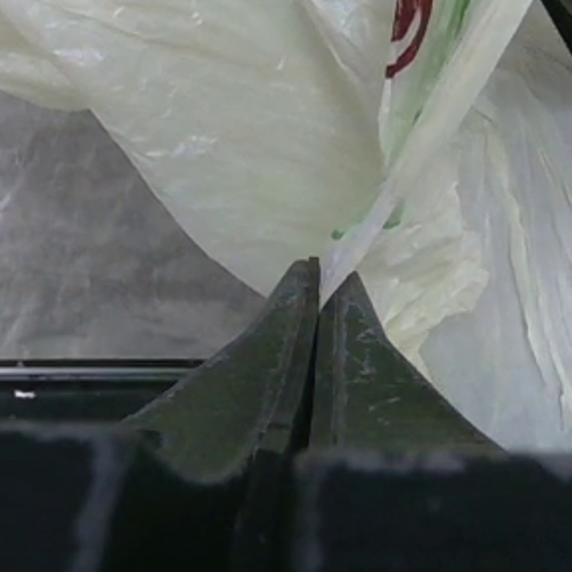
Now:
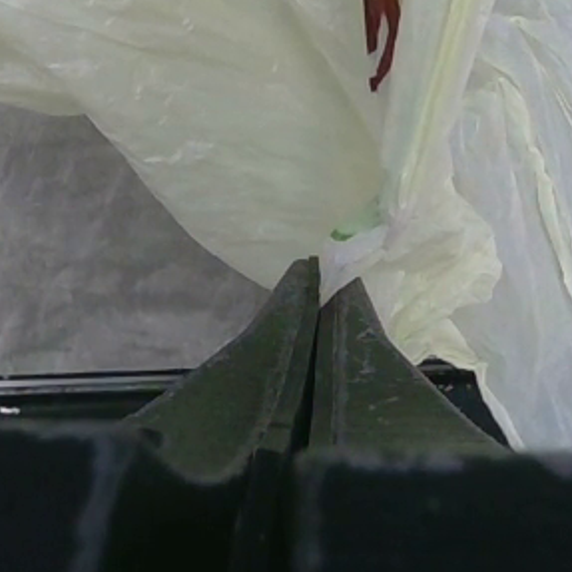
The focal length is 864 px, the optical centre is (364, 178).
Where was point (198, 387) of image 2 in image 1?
on the gripper
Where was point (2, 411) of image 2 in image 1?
[17, 396]
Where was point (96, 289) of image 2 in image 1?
[114, 276]
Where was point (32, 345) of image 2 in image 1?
[49, 330]
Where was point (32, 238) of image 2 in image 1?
[53, 222]
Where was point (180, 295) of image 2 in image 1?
[196, 285]
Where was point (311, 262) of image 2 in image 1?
on the gripper
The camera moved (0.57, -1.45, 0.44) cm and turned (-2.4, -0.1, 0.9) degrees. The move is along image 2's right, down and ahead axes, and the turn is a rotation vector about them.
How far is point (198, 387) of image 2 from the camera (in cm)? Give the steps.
In image 1: it moves with the camera, so can't triangulate
Depth ≈ 9.0 cm
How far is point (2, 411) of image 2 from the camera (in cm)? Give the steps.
In image 1: (17, 396)
Lens distortion: small
Without the rotation = (17, 396) rotated by (2.4, 0.1, -0.9) degrees = (25, 363)
Shift in y = 363 - 411 = -48 px
Pixels from centre = 363 - 178 = 185 px
Depth = (focal length * move down - pixels from centre * move ahead) / shift = (864 * (-1.45) - 185 * 0.44) / (-48) = (-1252.8 - 81.4) / (-48) = -1334.2 / (-48) = 27.8 cm
